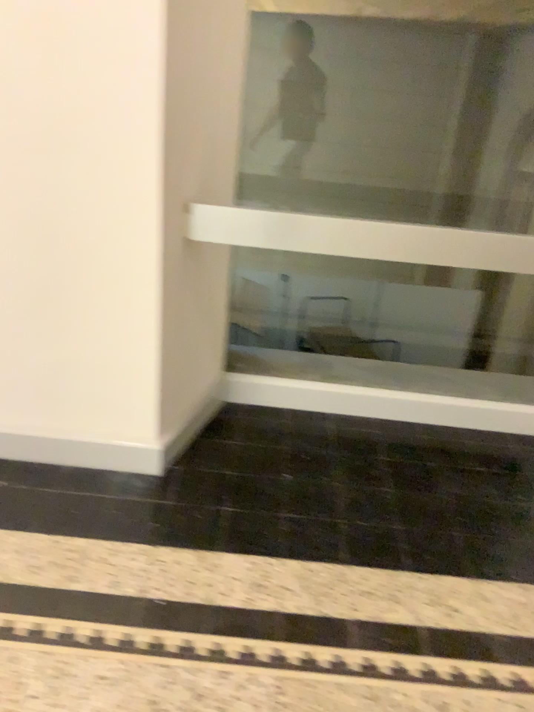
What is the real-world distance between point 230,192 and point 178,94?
1.86 ft

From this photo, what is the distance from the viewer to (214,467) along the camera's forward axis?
2.25 meters

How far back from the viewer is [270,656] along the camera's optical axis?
1.54 metres

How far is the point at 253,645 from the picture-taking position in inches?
61.5

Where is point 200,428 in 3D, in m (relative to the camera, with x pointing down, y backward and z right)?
(0.31, -2.44, -0.28)

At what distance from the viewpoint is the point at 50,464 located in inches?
85.0

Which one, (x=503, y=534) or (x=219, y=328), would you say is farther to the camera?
(x=219, y=328)

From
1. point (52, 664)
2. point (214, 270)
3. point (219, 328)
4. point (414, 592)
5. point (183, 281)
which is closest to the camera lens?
point (52, 664)

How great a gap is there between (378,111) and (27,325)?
1469mm

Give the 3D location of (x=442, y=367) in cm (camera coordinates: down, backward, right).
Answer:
(6, -287, 85)

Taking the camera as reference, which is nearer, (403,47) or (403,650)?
(403,650)

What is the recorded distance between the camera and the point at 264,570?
5.92ft

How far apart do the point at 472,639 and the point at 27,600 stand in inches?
48.7

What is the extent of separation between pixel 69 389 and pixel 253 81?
1290 mm

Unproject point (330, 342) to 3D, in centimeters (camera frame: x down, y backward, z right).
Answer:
(-6, -287, 31)

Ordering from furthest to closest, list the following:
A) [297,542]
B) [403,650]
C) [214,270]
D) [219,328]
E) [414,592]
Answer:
[219,328] → [214,270] → [297,542] → [414,592] → [403,650]

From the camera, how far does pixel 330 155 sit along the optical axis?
226 centimetres

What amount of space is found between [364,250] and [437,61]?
76cm

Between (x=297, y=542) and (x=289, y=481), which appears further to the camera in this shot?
(x=289, y=481)

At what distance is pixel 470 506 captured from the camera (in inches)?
85.3

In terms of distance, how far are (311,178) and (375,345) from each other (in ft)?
3.10

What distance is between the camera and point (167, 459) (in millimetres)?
2199

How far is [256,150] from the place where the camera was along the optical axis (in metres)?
2.25
